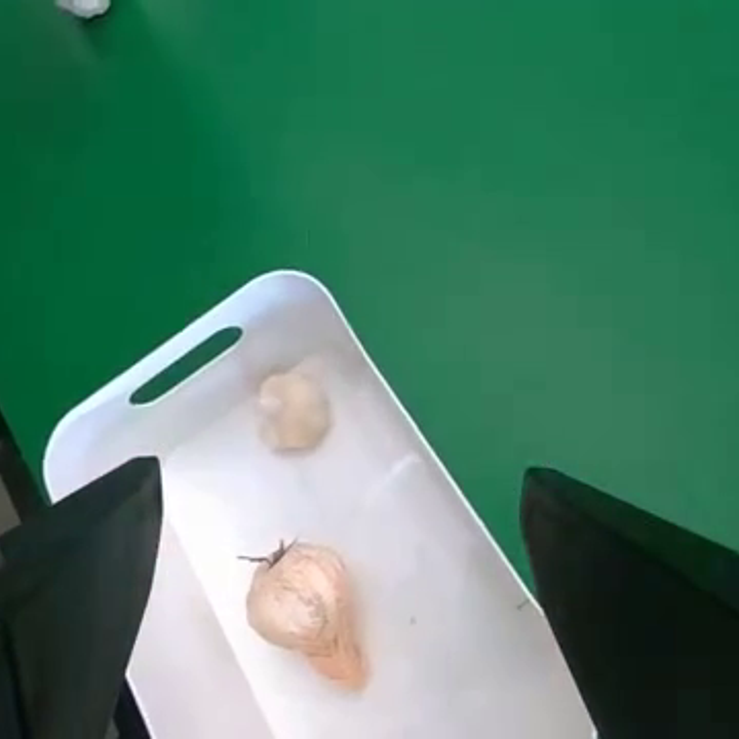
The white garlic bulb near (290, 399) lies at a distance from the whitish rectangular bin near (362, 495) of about 0.06 m.
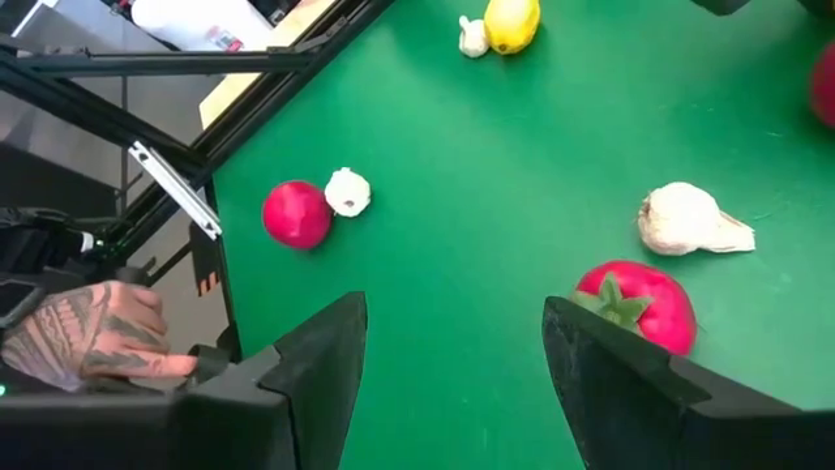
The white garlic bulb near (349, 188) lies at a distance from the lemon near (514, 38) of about 0.20 m.
